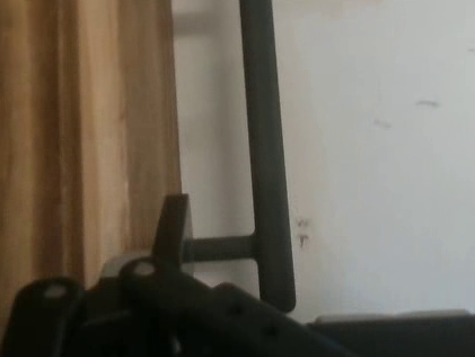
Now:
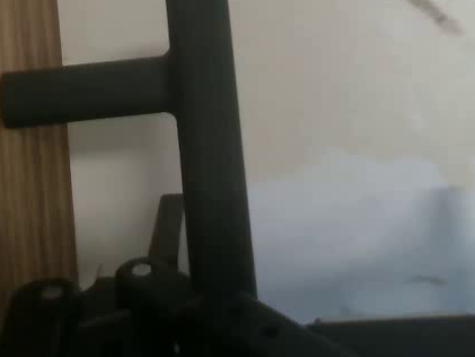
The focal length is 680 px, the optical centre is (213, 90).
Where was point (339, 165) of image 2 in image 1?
[372, 36]
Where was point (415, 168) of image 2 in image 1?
[419, 38]
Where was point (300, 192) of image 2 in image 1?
[348, 53]
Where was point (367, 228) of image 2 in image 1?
[389, 73]
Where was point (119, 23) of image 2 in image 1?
out of view
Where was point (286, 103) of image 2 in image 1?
[340, 0]
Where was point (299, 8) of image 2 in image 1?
out of view
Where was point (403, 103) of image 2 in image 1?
out of view
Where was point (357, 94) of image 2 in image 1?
out of view
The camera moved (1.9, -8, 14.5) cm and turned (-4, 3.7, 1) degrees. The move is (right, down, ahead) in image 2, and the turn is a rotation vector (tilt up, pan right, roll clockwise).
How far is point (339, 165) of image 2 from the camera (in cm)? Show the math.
Same point in image 1: (372, 36)
Lens distortion: small
Corrected for the turn = (372, 36) rotated by (4, -3.7, -1) degrees = (326, -14)
Shift in y = -14 − 165 = -179 px
Pixels from centre = -14 − 90 = -104 px
Depth = (focal length × move down − pixels from centre × move ahead) ÷ shift = (680 × (-8) − (-104) × 14.5) ÷ (-179) = (-5440 − (-1508)) ÷ (-179) = -3932 ÷ (-179) = 22.0 cm
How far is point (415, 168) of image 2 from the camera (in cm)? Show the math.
Same point in image 1: (419, 38)
Lens distortion: small
Corrected for the turn = (419, 38) rotated by (4, -3.7, -1) degrees = (372, -12)
Shift in y = -12 − 168 = -180 px
Pixels from centre = -12 − 90 = -102 px
Depth = (focal length × move down − pixels from centre × move ahead) ÷ shift = (680 × (-8) − (-102) × 14.5) ÷ (-180) = (-5440 − (-1479)) ÷ (-180) = -3961 ÷ (-180) = 22.0 cm
